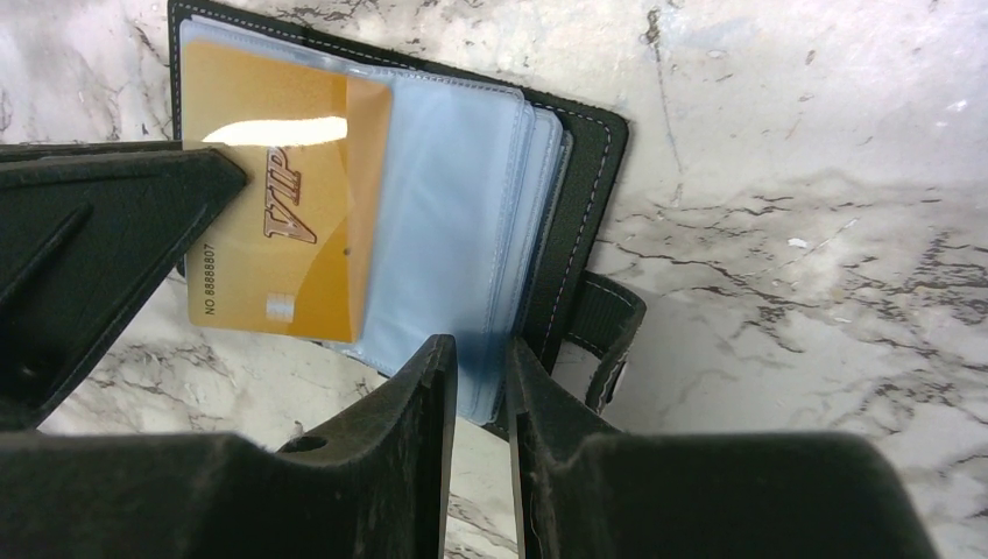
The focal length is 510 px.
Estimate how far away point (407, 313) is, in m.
0.156
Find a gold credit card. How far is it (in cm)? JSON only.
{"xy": [293, 117], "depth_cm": 14.5}
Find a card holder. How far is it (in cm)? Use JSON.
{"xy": [581, 309], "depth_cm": 13.9}
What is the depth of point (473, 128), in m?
0.130
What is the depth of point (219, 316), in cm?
16.6
